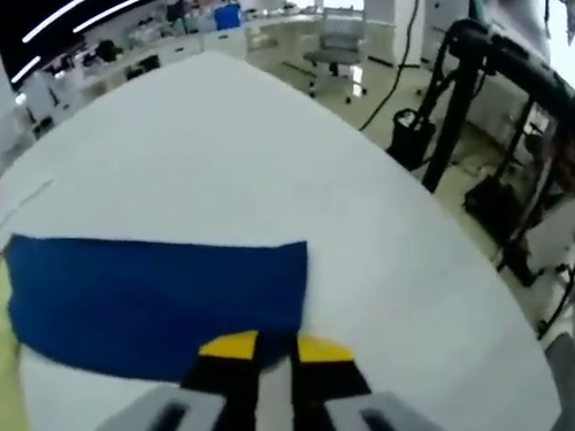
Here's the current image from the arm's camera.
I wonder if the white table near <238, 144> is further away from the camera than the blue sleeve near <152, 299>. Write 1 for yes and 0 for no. 1
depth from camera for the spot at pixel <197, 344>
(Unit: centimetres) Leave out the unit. 10.9
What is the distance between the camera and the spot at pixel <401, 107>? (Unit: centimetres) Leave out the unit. 193.6
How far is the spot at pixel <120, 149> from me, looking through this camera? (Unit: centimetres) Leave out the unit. 28.5
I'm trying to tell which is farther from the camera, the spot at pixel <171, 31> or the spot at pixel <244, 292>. spot at pixel <171, 31>
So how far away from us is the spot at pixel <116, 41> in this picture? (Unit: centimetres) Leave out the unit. 320.4
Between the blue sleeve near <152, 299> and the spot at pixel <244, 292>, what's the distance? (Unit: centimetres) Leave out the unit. 6.2
